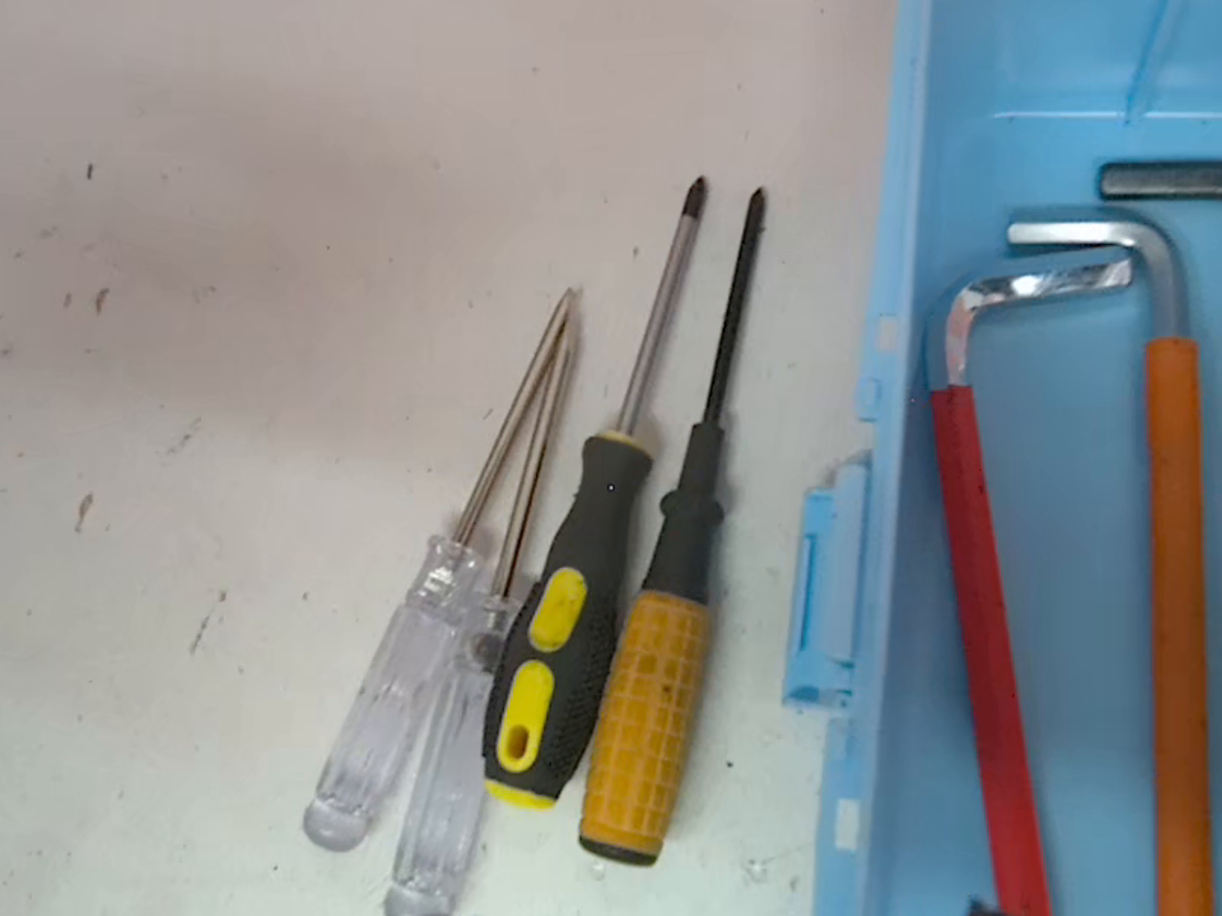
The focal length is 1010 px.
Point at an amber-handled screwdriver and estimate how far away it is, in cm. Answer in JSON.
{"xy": [667, 633], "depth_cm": 23.5}
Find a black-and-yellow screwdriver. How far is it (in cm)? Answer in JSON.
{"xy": [565, 627], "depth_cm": 23.7}
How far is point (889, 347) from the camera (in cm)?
18.7
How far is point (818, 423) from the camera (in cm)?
26.0
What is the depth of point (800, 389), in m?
0.263
